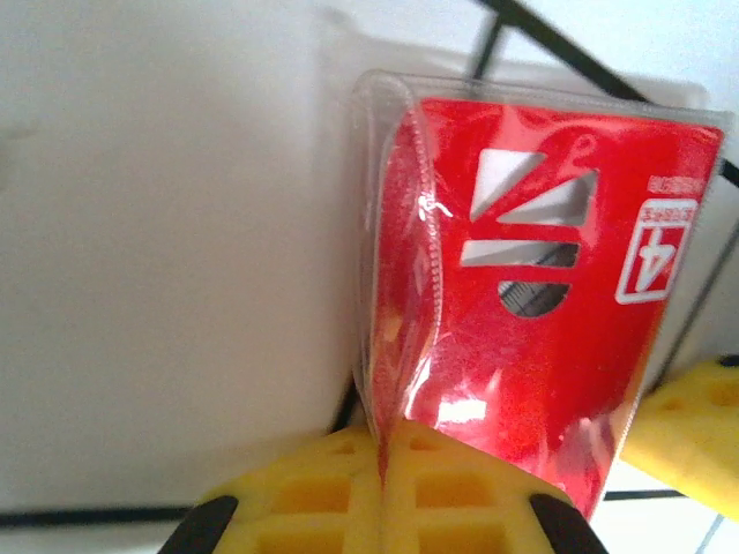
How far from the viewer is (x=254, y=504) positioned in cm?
6.1

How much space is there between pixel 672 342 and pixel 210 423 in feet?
0.41

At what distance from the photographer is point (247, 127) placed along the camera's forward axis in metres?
0.06

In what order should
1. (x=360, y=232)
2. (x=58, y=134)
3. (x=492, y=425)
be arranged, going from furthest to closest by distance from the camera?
(x=492, y=425) → (x=360, y=232) → (x=58, y=134)

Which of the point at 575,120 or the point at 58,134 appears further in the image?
the point at 575,120

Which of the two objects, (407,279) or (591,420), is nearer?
(407,279)

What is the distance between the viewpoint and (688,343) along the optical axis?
13.2 cm

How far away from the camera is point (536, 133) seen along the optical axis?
76mm

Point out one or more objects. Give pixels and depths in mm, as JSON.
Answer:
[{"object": "red packet", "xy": [520, 324], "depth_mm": 90}, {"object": "table", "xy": [151, 231], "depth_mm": 62}]

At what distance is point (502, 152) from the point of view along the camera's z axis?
75 millimetres

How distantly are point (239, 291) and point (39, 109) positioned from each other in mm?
34

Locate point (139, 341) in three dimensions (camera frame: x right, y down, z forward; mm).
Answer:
(-33, 9, 67)

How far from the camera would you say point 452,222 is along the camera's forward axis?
0.08 meters

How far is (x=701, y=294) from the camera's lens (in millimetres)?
126

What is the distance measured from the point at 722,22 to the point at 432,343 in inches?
3.50

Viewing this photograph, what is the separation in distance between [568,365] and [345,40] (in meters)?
0.08

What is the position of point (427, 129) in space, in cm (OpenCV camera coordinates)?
(0.9, -2.3, 7.0)

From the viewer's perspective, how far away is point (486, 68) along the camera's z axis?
0.07 m
